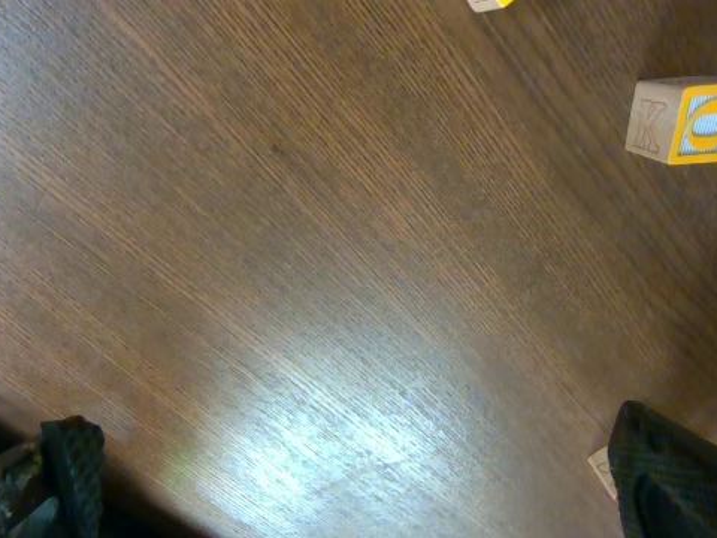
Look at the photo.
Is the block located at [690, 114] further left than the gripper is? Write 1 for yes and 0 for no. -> 0
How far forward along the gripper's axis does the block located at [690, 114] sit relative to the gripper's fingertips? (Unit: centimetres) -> Approximately 12 centimetres.
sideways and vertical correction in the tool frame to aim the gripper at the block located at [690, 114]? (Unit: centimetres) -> Right 14 centimetres / up 4 centimetres.
